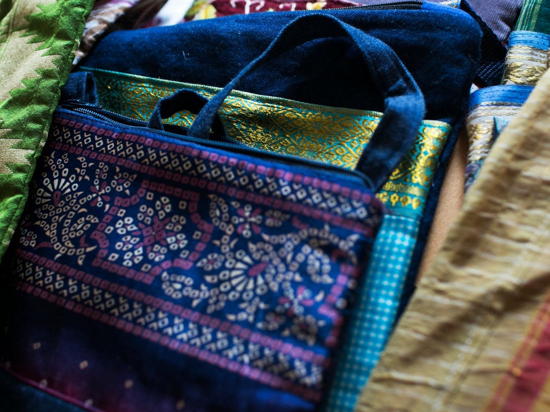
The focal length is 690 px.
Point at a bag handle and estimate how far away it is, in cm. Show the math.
Pixel: (381, 73)
Edges: (253, 61), (423, 118)
Size in pixels = sqrt((423 - 253)^2 + (118 - 61)^2) = 179 px
True size: about 13.2 cm
Depth = focal length * true size / size in pixels = 690 * 13.2 / 179 = 50.9 cm
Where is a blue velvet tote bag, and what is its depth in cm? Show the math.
Pixel: (312, 62)
Edges: (89, 56), (504, 56)
Size in pixels = 504 - 89 = 415 px
True size: about 33.6 cm
Depth = focal length * true size / size in pixels = 690 * 33.6 / 415 = 55.9 cm
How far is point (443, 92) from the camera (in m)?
0.533
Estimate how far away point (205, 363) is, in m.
0.447
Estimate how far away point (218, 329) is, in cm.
45.1
